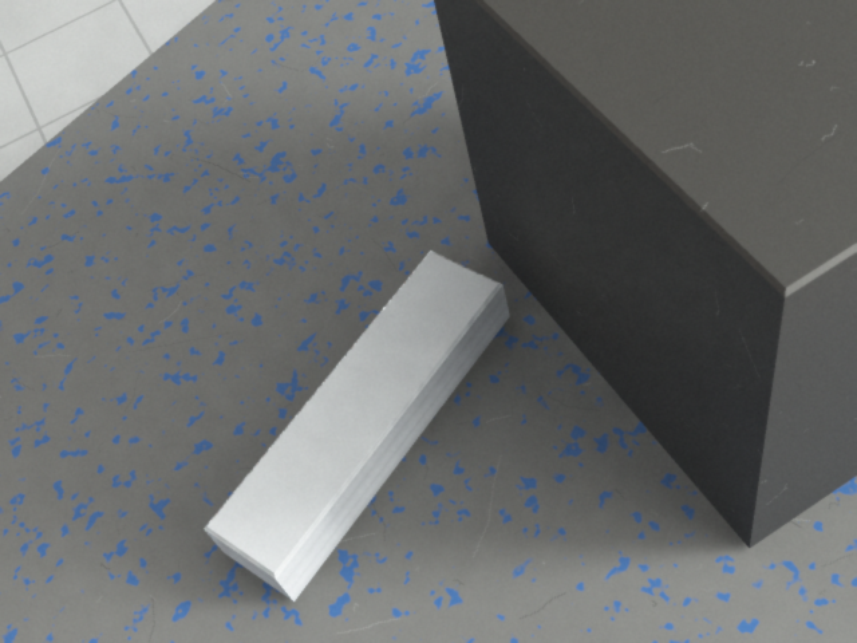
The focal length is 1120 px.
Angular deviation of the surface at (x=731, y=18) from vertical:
90 degrees
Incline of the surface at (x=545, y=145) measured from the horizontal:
90 degrees
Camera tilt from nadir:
35 degrees
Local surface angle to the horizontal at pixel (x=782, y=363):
90 degrees
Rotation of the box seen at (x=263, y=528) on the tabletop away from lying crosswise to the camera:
54 degrees
